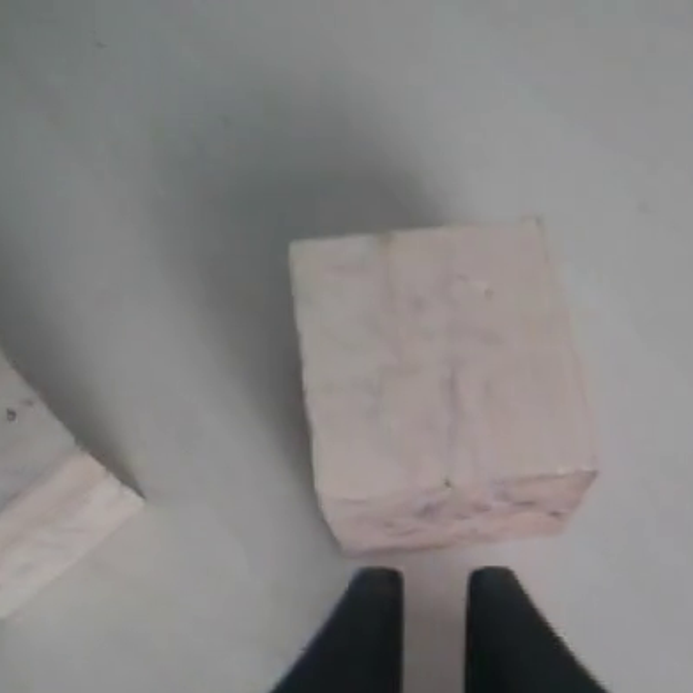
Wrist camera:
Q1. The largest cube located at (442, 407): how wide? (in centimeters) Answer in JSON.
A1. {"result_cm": 7.5}

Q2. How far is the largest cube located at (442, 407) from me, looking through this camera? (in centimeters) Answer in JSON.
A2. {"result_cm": 23.0}

